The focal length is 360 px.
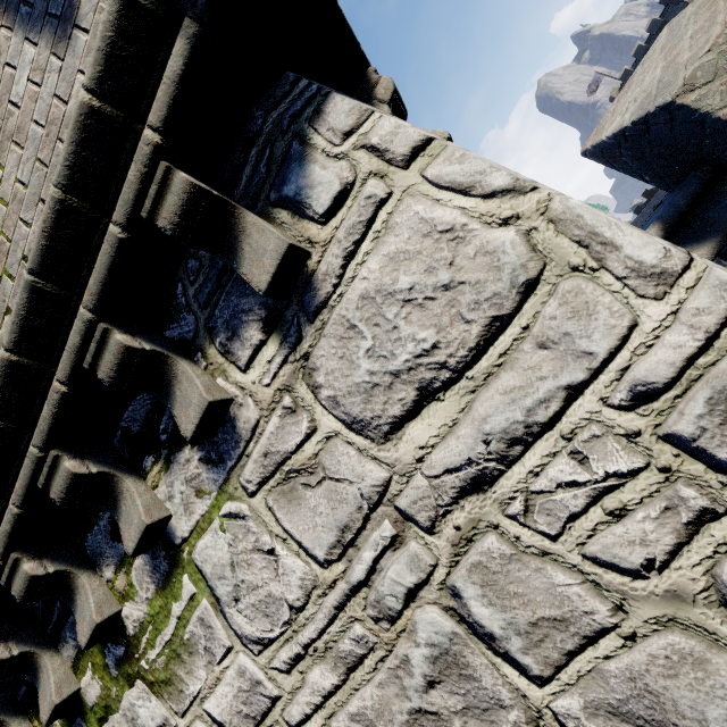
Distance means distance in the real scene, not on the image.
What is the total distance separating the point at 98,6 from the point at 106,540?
3399 mm

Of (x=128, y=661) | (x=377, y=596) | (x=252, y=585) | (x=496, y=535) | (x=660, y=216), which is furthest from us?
(x=660, y=216)

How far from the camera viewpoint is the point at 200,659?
2.44m

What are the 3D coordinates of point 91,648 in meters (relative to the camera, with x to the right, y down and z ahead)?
(-2.19, 2.29, 2.93)

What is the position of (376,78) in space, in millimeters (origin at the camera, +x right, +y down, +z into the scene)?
(94, -2040, 2605)

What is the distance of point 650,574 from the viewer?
1421mm

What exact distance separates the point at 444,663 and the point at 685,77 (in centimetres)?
413

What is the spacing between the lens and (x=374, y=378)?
1856 mm

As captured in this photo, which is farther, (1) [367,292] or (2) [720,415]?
(1) [367,292]

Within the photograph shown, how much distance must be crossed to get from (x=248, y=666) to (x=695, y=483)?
2.60 metres

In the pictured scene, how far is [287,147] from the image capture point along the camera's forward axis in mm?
2012

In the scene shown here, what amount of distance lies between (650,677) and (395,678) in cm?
113

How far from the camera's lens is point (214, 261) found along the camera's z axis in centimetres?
226

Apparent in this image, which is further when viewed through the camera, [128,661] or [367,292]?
[128,661]

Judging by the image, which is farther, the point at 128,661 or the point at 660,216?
the point at 660,216

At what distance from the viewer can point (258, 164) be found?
6.88 feet

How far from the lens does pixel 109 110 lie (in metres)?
1.91

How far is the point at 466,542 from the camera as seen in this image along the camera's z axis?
5.58ft

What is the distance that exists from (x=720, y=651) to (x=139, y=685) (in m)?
3.55

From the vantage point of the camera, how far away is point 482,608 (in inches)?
66.2

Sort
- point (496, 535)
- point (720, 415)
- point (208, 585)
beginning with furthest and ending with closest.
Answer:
point (208, 585) > point (496, 535) > point (720, 415)

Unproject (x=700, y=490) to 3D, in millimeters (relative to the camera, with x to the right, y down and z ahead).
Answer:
(1250, 470, 1350)

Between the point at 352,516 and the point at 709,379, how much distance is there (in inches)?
64.5
